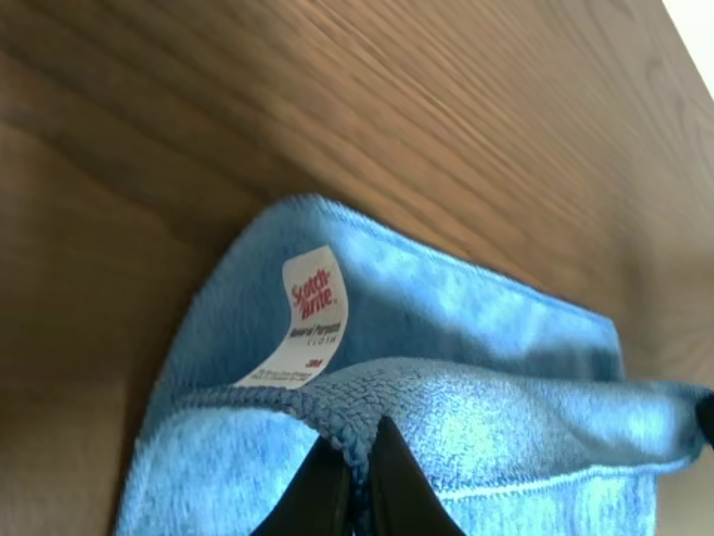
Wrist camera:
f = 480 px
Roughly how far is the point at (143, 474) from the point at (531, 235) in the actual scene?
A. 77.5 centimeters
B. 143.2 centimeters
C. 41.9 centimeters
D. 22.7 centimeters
D. 22.7 centimeters

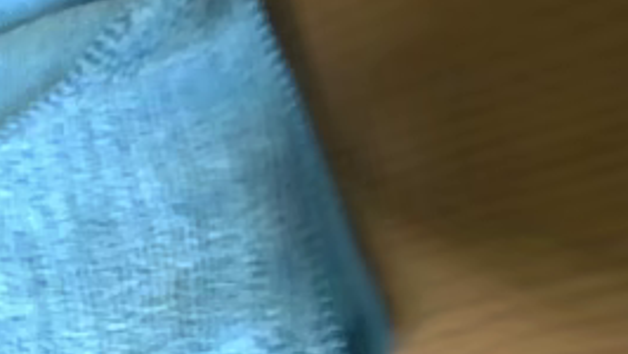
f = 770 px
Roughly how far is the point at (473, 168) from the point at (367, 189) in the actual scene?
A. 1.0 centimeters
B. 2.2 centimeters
B. 2.2 centimeters

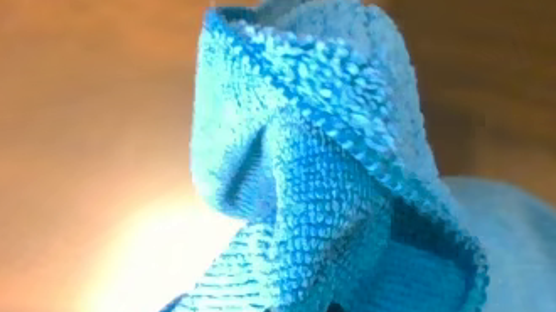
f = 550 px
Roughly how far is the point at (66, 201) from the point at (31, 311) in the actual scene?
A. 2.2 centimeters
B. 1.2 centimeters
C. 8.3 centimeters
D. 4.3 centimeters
C. 8.3 centimeters

